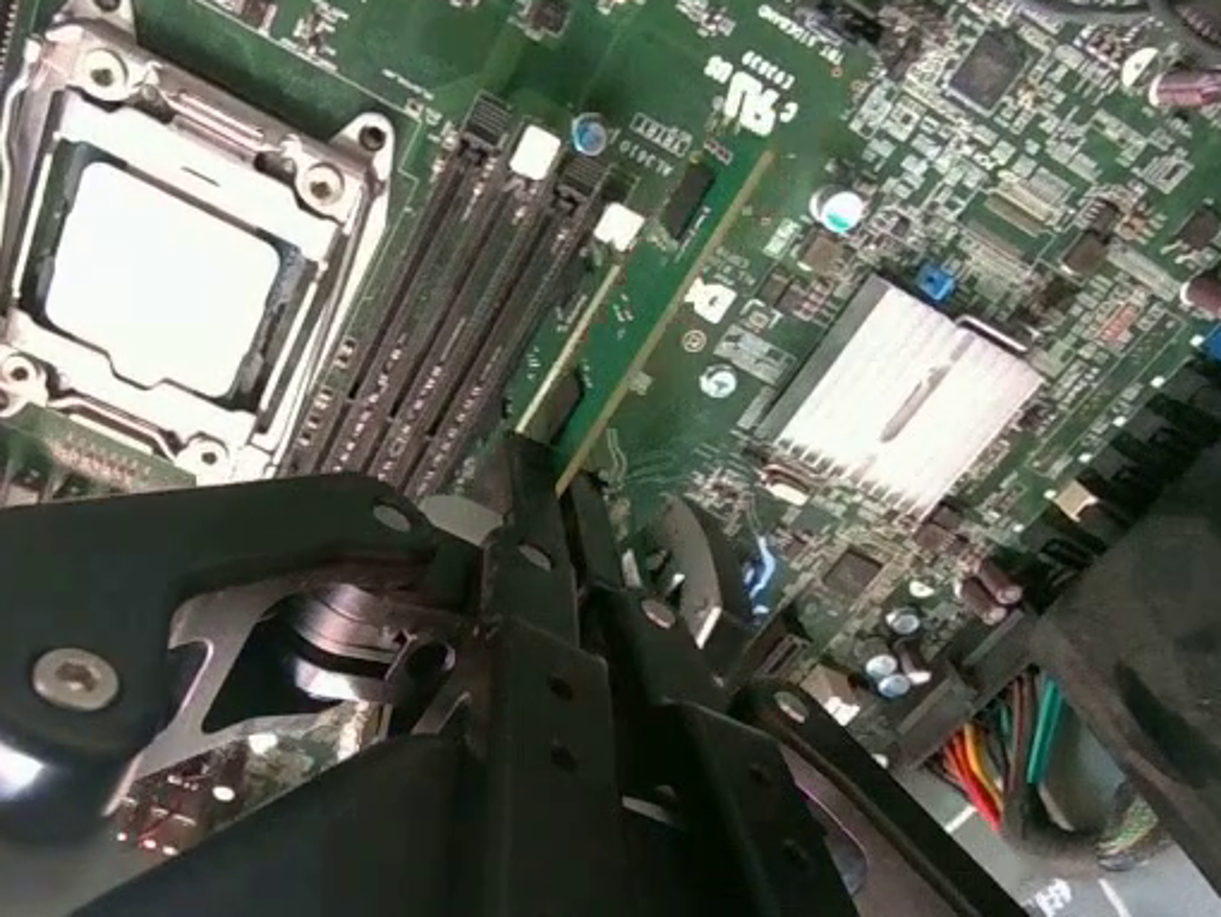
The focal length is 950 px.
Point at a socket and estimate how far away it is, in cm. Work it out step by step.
Pixel: (168, 276)
Opposite edges: (111, 437), (221, 90)
Size in the image = √((221 - 111)² + (437 - 90)²) = 364 px
Actual size ≈ 8.3 cm
Distance = focal length · actual size / size in the image = 950 · 8.3 / 364 = 21.7 cm
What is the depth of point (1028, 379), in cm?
20.6
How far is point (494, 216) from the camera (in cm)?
19.9
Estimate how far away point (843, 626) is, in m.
0.26
